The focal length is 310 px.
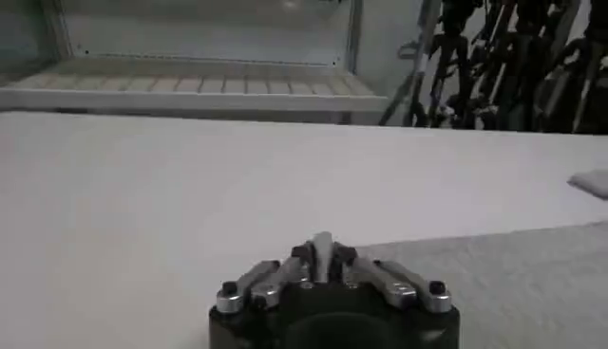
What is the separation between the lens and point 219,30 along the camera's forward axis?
1011 millimetres

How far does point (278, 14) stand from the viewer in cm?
102.0

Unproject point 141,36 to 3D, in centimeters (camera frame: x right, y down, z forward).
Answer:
(-51.0, -44.3, 96.9)

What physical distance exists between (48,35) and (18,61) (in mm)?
181

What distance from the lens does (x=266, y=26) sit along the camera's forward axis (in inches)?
40.56

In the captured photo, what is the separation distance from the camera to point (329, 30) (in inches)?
42.17

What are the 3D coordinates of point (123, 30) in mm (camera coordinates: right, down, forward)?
(-562, -457, 960)

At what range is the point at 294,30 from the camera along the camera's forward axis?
105.4 centimetres

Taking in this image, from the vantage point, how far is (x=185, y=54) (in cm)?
101.4

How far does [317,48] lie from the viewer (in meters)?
1.09

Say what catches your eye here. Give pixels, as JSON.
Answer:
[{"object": "shirt", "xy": [494, 284]}, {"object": "cloth", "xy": [323, 248]}]

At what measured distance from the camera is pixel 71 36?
93.3cm

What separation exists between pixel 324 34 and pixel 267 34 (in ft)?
0.64
